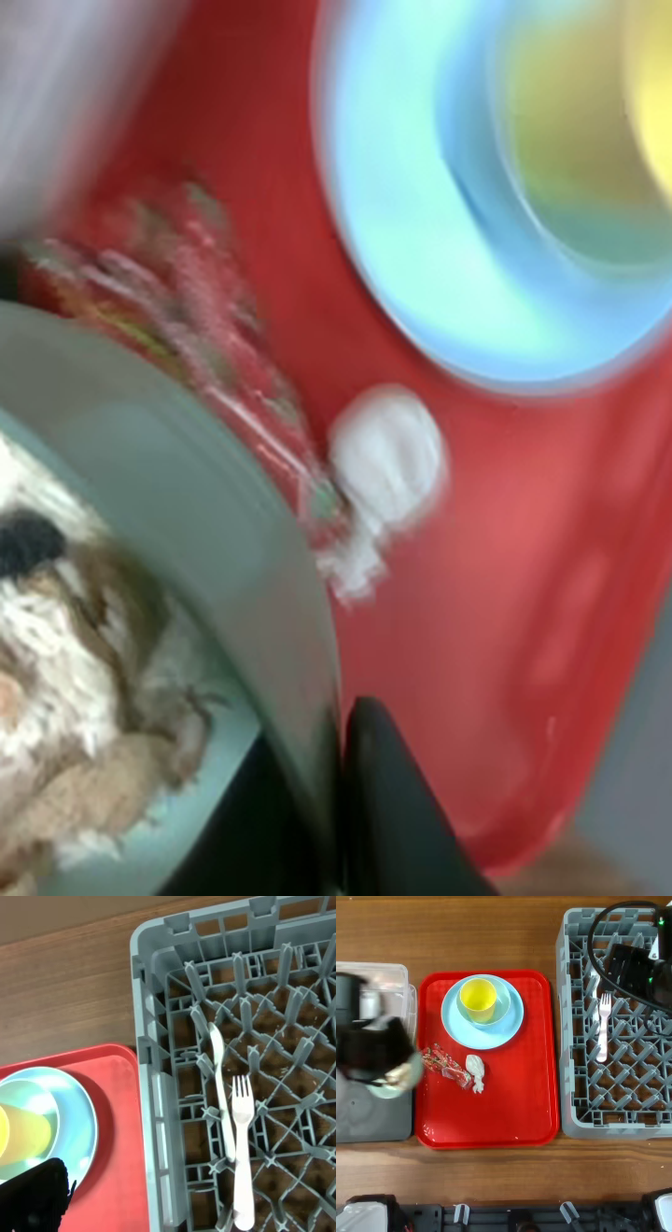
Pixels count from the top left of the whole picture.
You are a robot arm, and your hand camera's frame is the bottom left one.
left or right of the gripper, the fork @ (241, 1140)? -> right
Forward gap along the gripper's pointing direction between gripper tips and the fork @ (241, 1140) in centimeters? A rough figure will do. -> 19
